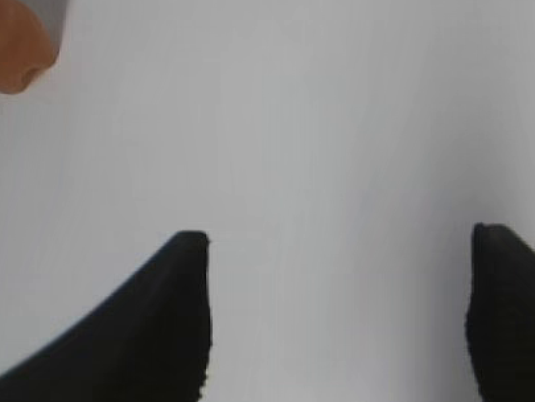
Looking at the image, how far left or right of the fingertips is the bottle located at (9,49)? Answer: Should be 20.6cm to the left.
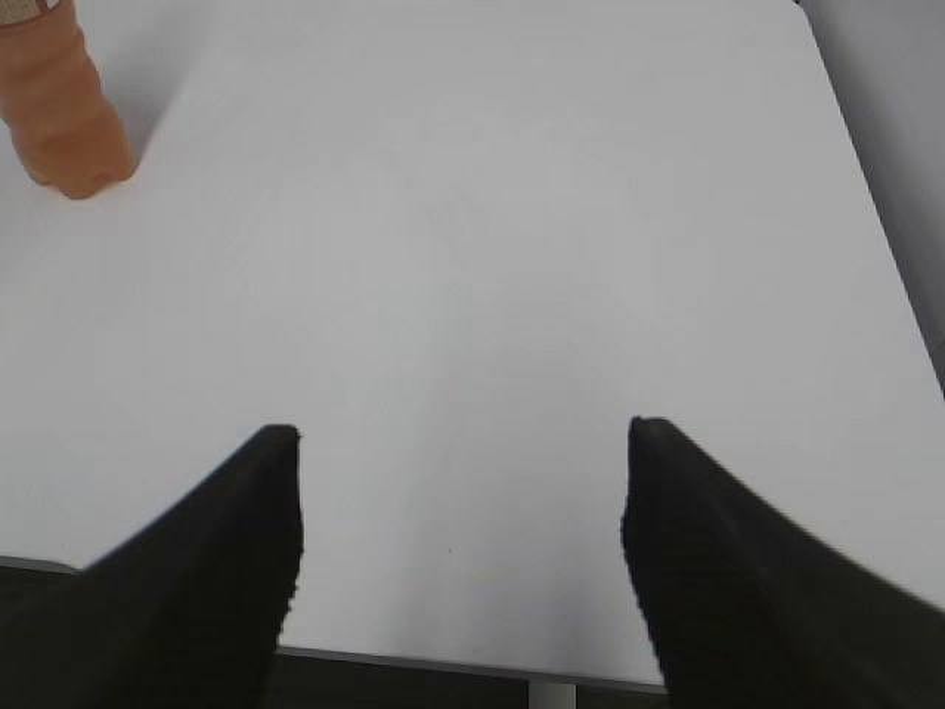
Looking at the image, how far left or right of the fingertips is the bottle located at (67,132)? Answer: Should be 22.0cm to the left.
